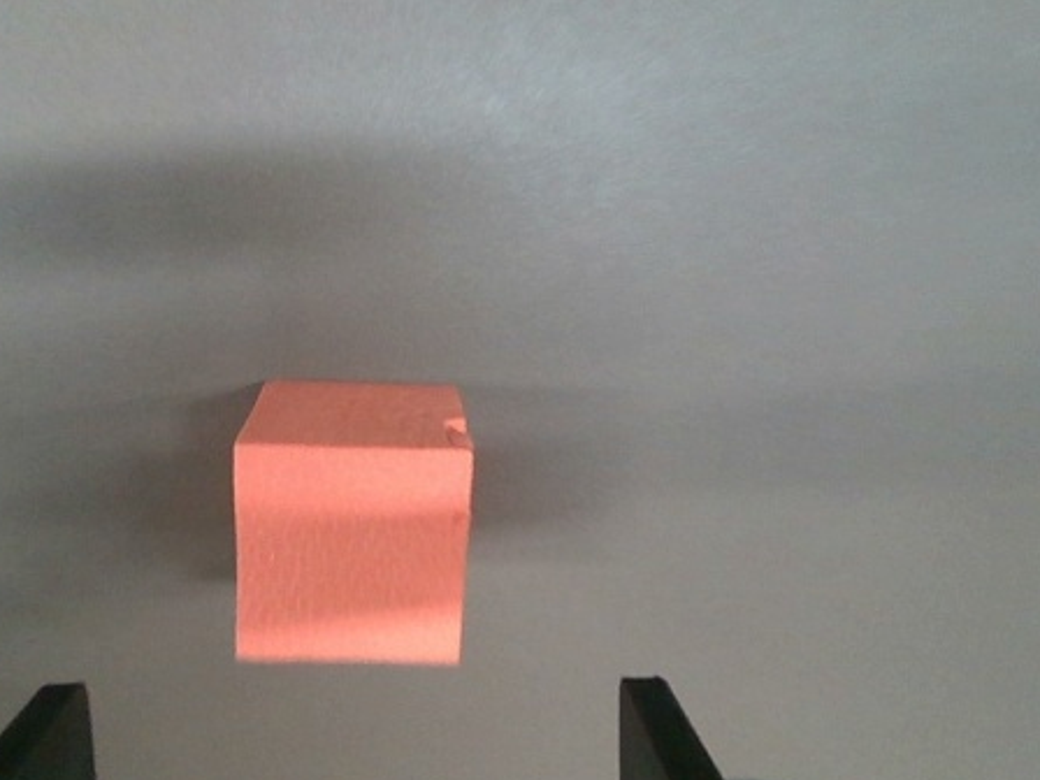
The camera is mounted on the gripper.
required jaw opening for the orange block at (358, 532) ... 5.9 cm.
